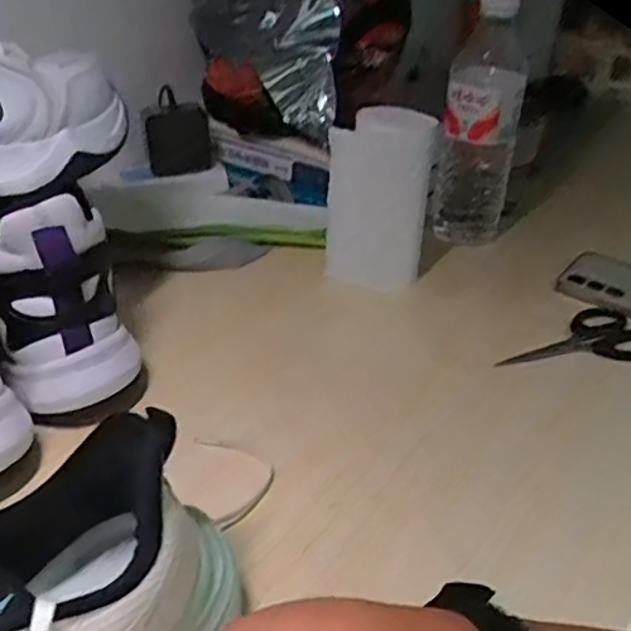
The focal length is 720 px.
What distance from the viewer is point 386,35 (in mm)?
826

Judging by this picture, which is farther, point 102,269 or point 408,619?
point 102,269

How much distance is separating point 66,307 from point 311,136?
0.387 m

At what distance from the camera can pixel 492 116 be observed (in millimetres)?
666

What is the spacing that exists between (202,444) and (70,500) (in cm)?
17.0

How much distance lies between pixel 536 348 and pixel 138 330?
31.6 cm

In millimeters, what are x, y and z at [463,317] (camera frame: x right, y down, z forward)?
(131, 2, 637)

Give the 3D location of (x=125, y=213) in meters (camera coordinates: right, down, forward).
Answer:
(-0.200, -0.107, 0.773)

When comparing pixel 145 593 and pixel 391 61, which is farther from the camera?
pixel 391 61

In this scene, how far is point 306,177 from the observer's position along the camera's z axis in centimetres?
76.9

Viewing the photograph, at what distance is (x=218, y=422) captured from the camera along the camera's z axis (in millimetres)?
473

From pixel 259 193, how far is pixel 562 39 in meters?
0.807

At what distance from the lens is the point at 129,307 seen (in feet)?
1.972

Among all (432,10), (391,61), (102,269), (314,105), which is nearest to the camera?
(102,269)

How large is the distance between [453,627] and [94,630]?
12.7cm

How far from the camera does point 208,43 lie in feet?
2.563

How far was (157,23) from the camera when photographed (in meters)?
0.708

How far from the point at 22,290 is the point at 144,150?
36.0 centimetres

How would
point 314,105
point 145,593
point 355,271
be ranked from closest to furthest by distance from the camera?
point 145,593, point 355,271, point 314,105

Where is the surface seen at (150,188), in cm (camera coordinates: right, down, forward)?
(-17.1, -13.2, 76.5)

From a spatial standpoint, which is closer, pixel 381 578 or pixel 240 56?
pixel 381 578

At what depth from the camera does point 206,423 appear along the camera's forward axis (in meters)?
0.473

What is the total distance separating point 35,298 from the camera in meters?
0.432
